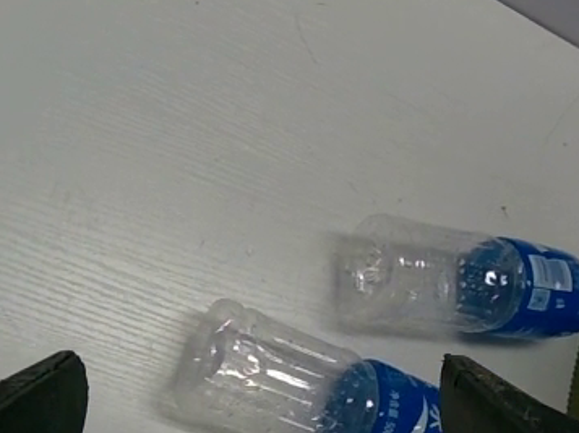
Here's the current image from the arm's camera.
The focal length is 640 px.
- So in this frame, is the gripper off to the left or the right of the bottle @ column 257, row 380?
= right
- Does pushing the gripper 6.3 cm ahead make its fingertips undershoot the bottle?
= yes
